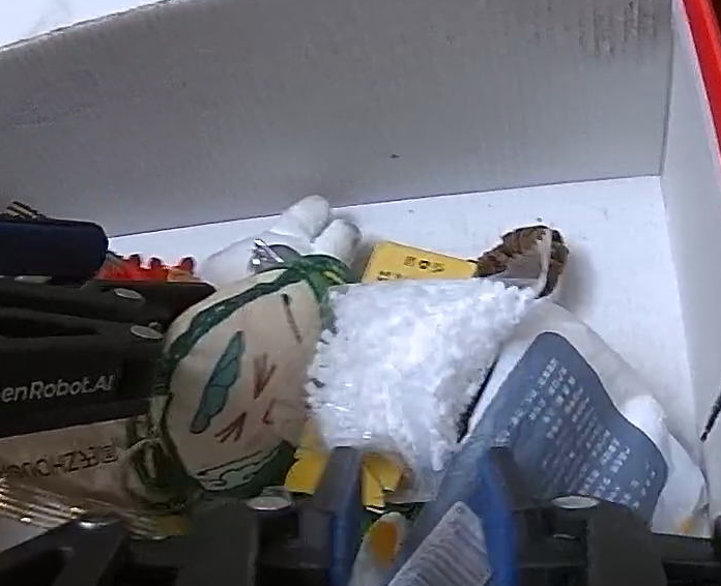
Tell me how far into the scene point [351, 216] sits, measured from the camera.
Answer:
28.7 cm
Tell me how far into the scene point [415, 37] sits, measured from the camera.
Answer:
21.5 cm
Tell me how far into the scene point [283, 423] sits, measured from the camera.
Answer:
20.6 cm
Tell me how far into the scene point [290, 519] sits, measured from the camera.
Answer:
9.9 cm
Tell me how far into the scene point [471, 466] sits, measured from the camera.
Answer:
14.7 cm
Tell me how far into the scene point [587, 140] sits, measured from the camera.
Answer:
24.9 cm
